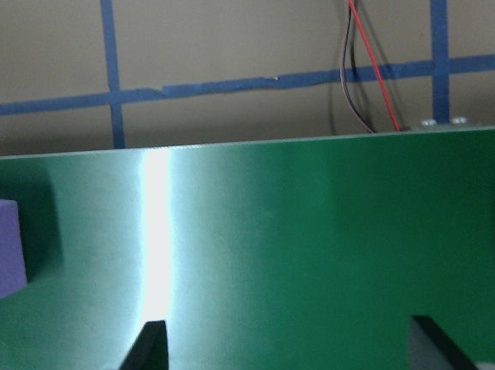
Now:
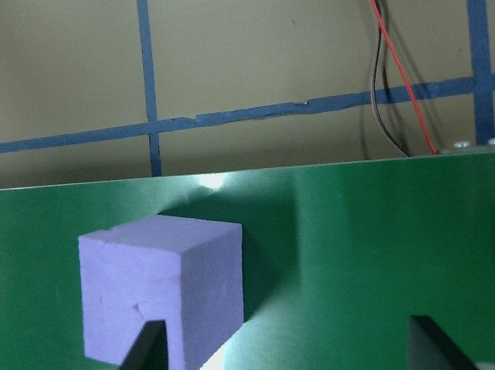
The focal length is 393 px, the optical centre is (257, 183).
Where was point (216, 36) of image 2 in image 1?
[184, 5]
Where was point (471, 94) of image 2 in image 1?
[430, 76]
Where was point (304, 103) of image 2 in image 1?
[275, 78]
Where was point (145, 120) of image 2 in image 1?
[107, 90]
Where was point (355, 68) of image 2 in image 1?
[324, 46]
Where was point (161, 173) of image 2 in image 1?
[124, 145]
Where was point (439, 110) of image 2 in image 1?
[401, 91]
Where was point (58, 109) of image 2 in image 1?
[7, 74]
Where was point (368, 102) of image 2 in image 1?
[337, 80]
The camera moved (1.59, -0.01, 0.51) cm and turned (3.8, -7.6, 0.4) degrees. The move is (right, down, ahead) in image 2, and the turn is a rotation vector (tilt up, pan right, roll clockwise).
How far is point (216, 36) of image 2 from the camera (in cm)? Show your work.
In image 1: (184, 5)
Lens distortion: small
With the camera's turn undone = (184, 5) rotated by (-3.8, 7.6, -0.4) degrees = (237, 38)
Parallax in x = 237 - 216 = 21 px
Pixels from centre = 237 - 257 = -20 px
Depth = (focal length * move right - pixels from centre * move ahead) / parallax = (393 * 1.59 - (-20) * 0.51) / 21 = (624.87 - (-10.2)) / 21 = 635.07 / 21 = 30.2 cm
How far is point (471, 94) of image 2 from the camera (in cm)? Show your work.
In image 1: (430, 76)
Lens distortion: small
With the camera's turn undone = (430, 76) rotated by (-3.8, 7.6, -0.4) degrees = (492, 96)
Parallax in x = 492 - 471 = 21 px
Pixels from centre = 492 - 257 = 235 px
Depth = (focal length * move right - pixels from centre * move ahead) / parallax = (393 * 1.59 - 235 * 0.51) / 21 = (624.87 - 119.85) / 21 = 505.02 / 21 = 24.0 cm
